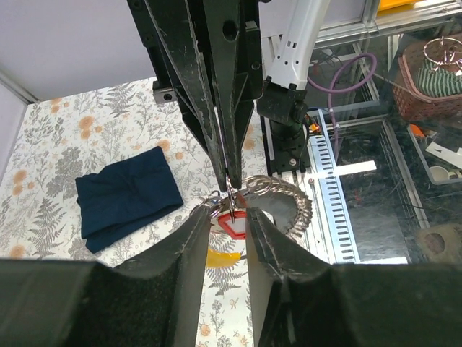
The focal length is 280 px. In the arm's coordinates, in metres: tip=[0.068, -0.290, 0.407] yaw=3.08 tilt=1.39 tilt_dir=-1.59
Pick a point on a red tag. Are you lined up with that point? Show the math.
Red tag: pixel (234, 229)
Spot straight below the gripper: (232, 224)
Error right in the image ≈ 0.000 m
Error up in the image ≈ 0.000 m
Image right, in the arm's axes = (cos(yaw), sin(yaw)) = (cos(3.08), sin(3.08)) = (-0.998, 0.062)
Image up, in the arm's axes = (-sin(yaw), cos(yaw)) = (-0.062, -0.998)
Move = error right × image right + error up × image up = 0.000 × (-0.998, 0.062) + 0.000 × (-0.062, -0.998) = (0.000, 0.000) m
New position = tip + move = (0.068, -0.290) + (0.000, 0.000) = (0.068, -0.290) m
Length of the move = √(0.000² + 0.000²) = 0.000 m
Lined up (within 0.02 m)? 0.000 < 0.02, so yes
